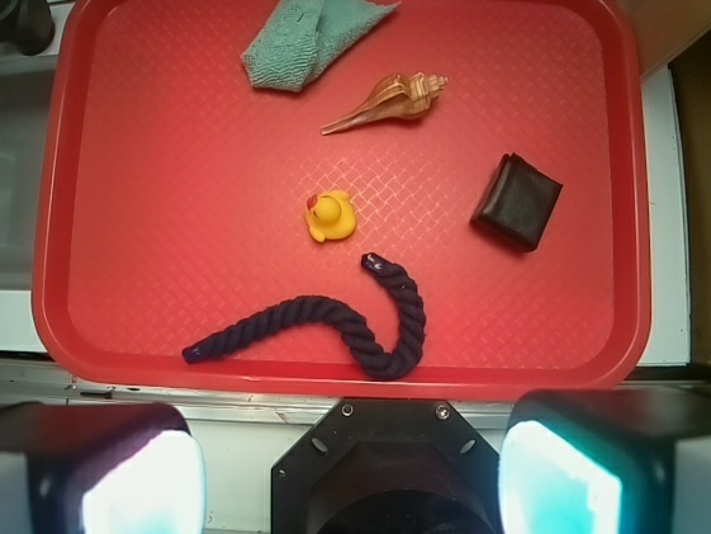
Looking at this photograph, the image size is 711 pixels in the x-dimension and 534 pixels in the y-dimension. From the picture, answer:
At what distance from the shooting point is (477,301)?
0.280 m

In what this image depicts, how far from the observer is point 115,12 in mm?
299

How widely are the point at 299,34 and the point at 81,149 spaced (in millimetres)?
175

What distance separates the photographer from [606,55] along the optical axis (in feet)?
0.991

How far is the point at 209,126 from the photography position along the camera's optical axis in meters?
0.290

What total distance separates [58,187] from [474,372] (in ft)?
1.013

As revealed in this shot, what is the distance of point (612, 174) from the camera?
0.292 metres

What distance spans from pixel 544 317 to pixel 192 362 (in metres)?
0.235

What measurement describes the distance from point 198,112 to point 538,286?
0.264 meters

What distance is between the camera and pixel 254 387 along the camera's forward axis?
0.856ft

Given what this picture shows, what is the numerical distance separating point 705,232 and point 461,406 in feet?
0.684

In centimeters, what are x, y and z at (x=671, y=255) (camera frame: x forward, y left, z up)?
(29.4, -22.6, 0.9)

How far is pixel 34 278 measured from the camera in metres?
0.262

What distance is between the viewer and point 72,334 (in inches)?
10.58

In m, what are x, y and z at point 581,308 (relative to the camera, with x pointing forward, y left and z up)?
(0.282, -0.152, -0.028)

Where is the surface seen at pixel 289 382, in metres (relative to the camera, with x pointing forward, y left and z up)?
(0.260, 0.041, -0.073)

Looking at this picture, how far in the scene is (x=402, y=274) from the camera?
270 mm

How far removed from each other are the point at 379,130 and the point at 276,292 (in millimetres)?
132
